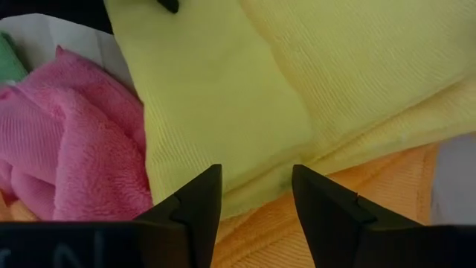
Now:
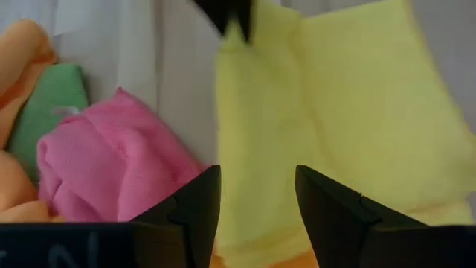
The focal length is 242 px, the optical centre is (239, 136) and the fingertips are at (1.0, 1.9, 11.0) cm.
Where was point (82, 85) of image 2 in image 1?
[16, 55]
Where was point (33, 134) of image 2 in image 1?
out of view
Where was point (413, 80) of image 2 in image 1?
out of view
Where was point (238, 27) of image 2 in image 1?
out of view
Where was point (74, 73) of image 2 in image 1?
[1, 43]
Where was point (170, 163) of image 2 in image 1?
[120, 119]
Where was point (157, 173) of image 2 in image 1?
[101, 133]
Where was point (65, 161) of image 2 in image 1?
[5, 142]
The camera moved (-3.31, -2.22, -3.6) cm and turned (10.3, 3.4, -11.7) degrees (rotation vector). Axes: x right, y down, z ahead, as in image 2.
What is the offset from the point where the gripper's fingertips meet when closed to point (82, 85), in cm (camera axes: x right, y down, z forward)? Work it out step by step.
Match in image 1: (16, 55)
Lens distortion: small
Without the rotation = (16, 55) rotated by (-10.3, -3.4, 11.7) degrees = (20, 54)
Parallax in x = 20 - 82 = -62 px
Pixels from centre = 20 - 239 = -219 px
Depth = (focal length · move right - pixels from centre · move ahead) / parallax = (242 · (-3.31) - (-219) · (-3.6)) / (-62) = (-801.02 - 788.4) / (-62) = -1589.42 / (-62) = 25.6 cm
Right of the camera ≈ -16.8 cm
Down from the camera ≈ -5.5 cm
Offset = (right, down, depth) - fingertips = (-16.8, -5.5, 25.6) - (1.0, 1.9, 11.0) = (-17.8, -7.4, 14.6) cm
Is that point where the fingertips would close? no
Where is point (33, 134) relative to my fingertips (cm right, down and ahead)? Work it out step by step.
Match in image 1: out of view, so can't triangulate
Estimated depth ≈ 23.0 cm
Right of the camera ≈ -19.9 cm
Down from the camera ≈ -0.2 cm
Offset = (right, down, depth) - fingertips = (-19.9, -0.2, 23.0) - (1.0, 1.9, 11.0) = (-20.9, -2.1, 12.0) cm
Is that point where the fingertips would close? no
